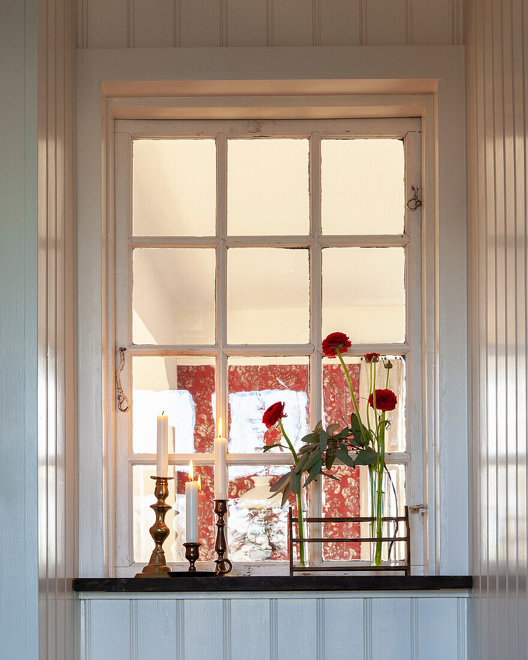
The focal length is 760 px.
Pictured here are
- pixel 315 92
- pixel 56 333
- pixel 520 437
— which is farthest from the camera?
pixel 315 92

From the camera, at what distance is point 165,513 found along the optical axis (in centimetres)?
209

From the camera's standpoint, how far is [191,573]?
196cm

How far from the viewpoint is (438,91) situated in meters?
2.06

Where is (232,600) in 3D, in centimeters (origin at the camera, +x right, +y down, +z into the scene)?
(-8, 69, 194)

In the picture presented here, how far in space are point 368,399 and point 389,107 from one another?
2.73 feet

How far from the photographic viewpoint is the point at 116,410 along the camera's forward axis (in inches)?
85.2

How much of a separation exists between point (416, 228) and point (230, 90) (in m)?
0.66

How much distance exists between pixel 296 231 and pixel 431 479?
801 millimetres

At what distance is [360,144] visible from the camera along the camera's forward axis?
2.24m

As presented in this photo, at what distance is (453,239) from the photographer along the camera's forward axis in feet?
6.68

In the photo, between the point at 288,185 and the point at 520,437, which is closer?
the point at 520,437

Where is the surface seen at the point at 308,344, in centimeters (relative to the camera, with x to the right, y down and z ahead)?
(13, 4, 219)

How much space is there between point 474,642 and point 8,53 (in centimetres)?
176

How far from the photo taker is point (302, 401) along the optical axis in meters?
2.19

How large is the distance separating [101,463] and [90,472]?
0.04 m

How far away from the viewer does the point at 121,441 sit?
2.16m

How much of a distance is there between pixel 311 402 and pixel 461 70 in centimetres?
100

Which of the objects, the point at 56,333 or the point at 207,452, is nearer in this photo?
the point at 56,333

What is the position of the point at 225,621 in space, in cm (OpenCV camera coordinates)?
(-10, 74, 193)

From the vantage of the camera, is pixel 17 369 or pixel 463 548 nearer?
pixel 17 369

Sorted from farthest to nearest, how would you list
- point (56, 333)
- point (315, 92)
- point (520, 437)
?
point (315, 92), point (56, 333), point (520, 437)

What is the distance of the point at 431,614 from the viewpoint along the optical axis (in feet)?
6.37
